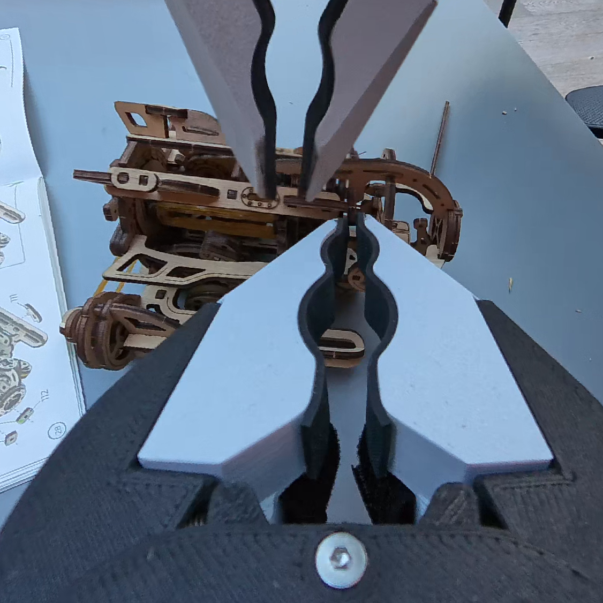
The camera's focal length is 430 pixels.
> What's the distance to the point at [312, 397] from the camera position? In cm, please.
From the viewpoint of this photo, the point at [312, 397] is 7.7 centimeters away.
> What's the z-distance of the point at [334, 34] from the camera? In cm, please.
The distance from the camera to the point at [334, 34] comes out to 9.4 centimeters.
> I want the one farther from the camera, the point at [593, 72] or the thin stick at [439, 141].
Comparing how far the point at [593, 72] and the thin stick at [439, 141] are from the camera, the farther is the point at [593, 72].
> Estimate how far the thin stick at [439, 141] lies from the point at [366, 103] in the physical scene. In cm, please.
Between the point at [366, 103] and the thin stick at [439, 141], the distance is 18.6 centimeters.
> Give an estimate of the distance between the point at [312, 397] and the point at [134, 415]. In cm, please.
The Euclidean distance from the point at [312, 397] to the point at [134, 415] measures 2.9 centimeters.
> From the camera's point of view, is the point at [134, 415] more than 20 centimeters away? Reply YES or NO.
NO
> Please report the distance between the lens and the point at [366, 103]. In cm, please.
The range from the camera to the point at [366, 103] is 10.8 centimeters.
